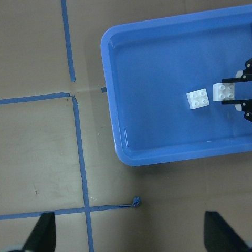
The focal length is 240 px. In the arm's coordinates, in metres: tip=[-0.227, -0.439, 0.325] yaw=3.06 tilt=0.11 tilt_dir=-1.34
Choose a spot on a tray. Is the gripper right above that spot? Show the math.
Tray: at (153, 131)
Where the gripper would land: (125, 155)
Gap right in the picture ≈ 0.056 m
Gap up in the picture ≈ 0.042 m
Picture right, in the arm's axes = (cos(yaw), sin(yaw)) = (cos(3.06), sin(3.06)) = (-0.997, 0.082)
Picture up, in the arm's axes = (-sin(yaw), cos(yaw)) = (-0.082, -0.997)
Move = gap right * picture right + gap up * picture up = 0.056 * (-0.997, 0.082) + 0.042 * (-0.082, -0.997) = (-0.059, -0.037) m
Goal = tip + move = (-0.227, -0.439) + (-0.059, -0.037) = (-0.286, -0.476) m
Length of the move = sqrt((-0.059)^2 + (-0.037)^2) = 0.070 m
Lined up (within 0.02 m)? 0.070 >= 0.02, so no
